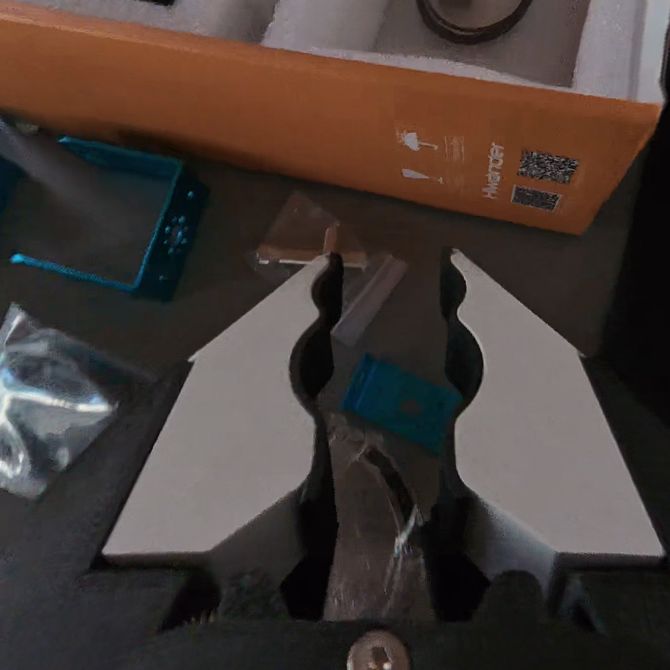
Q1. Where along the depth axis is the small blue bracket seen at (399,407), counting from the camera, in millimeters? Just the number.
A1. 202

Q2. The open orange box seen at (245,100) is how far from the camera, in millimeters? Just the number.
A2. 168

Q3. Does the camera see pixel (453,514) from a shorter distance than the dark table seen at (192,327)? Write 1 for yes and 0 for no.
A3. 1

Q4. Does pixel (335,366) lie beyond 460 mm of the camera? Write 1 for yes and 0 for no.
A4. 0

